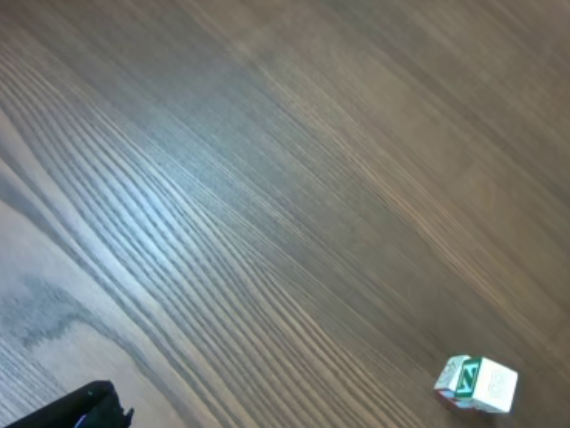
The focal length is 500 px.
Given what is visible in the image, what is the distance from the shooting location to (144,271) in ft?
1.274

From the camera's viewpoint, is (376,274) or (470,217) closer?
(376,274)

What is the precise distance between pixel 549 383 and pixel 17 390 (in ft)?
1.321

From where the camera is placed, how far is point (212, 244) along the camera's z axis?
402mm

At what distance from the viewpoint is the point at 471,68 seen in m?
0.507

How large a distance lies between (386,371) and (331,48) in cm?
30.3

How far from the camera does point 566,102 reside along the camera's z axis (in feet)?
1.678

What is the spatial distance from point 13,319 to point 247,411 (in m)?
0.170

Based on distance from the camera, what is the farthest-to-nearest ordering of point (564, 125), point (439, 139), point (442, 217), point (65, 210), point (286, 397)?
point (564, 125), point (439, 139), point (442, 217), point (65, 210), point (286, 397)

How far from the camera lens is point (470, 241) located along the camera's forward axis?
1.426 feet

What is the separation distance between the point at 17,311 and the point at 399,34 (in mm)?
411

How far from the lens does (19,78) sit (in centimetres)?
42.8

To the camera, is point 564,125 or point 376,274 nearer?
point 376,274

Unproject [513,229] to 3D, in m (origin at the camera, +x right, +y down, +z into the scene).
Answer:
(0.215, 0.014, 0.445)

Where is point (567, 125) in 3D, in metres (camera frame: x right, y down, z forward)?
(0.303, -0.096, 0.501)

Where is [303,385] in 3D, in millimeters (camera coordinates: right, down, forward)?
(14, 128, 373)

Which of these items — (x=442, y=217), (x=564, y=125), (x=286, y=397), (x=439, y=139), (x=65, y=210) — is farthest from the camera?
(x=564, y=125)

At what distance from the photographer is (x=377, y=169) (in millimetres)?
446

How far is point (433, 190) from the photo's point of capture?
0.447 metres

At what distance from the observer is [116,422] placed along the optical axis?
0.329 feet

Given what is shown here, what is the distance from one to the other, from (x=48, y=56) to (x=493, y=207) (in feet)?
1.316

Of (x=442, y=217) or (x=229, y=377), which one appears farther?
(x=442, y=217)

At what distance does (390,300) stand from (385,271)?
2.5 centimetres
